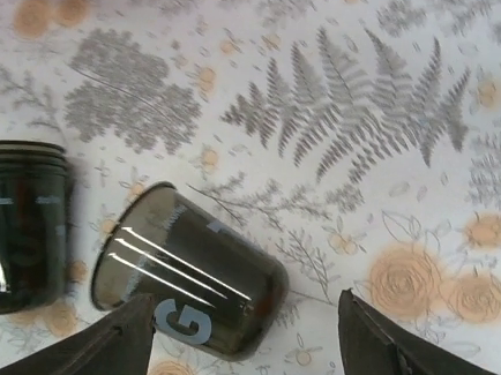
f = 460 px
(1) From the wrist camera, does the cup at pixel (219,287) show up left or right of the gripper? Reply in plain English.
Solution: Looks like left.
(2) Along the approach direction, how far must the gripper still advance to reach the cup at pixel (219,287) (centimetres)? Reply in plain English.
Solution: 5.4 centimetres ahead.
